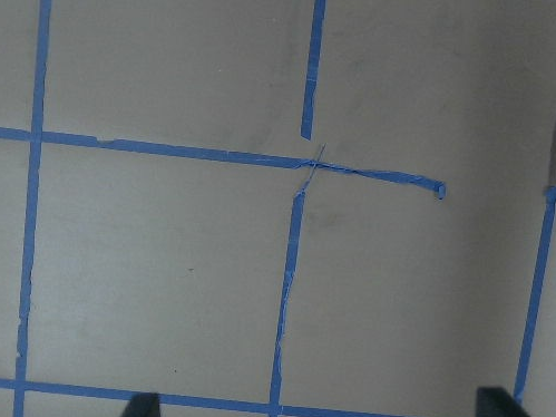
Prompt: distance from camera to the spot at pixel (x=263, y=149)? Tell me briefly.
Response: The range from the camera to the spot at pixel (x=263, y=149) is 0.476 metres.

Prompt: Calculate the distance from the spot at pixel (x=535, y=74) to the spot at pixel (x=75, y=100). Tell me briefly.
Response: The spot at pixel (x=535, y=74) and the spot at pixel (x=75, y=100) are 0.420 metres apart.

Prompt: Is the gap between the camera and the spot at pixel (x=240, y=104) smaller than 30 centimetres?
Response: no

